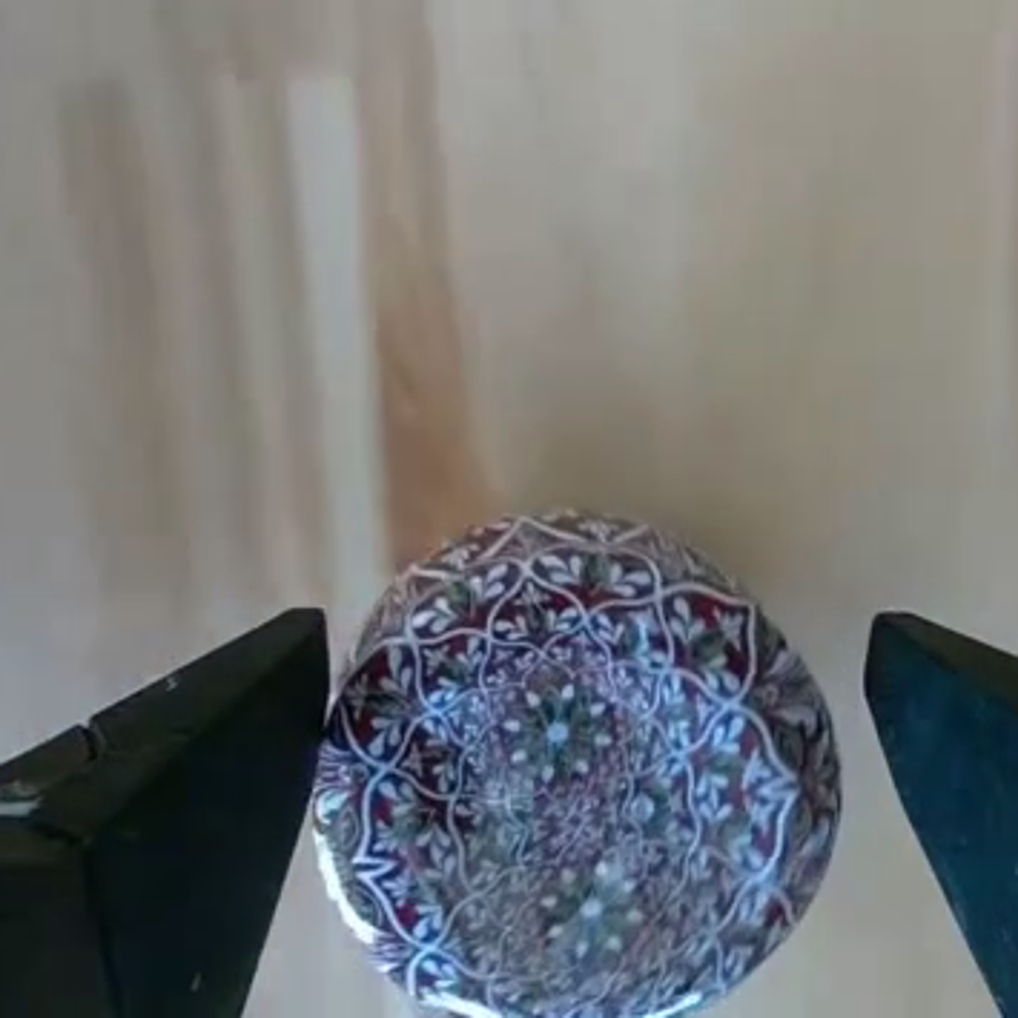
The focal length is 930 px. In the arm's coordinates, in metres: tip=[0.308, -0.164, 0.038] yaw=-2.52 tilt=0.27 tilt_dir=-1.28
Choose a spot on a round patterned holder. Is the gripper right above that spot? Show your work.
Round patterned holder: at (583, 758)
Spot straight below the gripper: (603, 671)
Offset right in the image ≈ -0.004 m
Offset up in the image ≈ -0.006 m
Image right, in the arm's axes = (cos(yaw), sin(yaw)) = (cos(-2.52), sin(-2.52)) = (-0.813, -0.582)
Image up, in the arm's axes = (-sin(yaw), cos(yaw)) = (0.582, -0.813)
Move = offset right × image right + offset up × image up = -0.004 × (-0.813, -0.582) + (-0.006) × (0.582, -0.813) = (0.000, 0.007) m
Target = tip + move = (0.308, -0.164) + (0.000, 0.007) = (0.308, -0.157) m
Length of the move = √(0.000² + 0.007²) = 0.007 m
Lined up (within 0.02 m)? 0.007 < 0.02, so yes
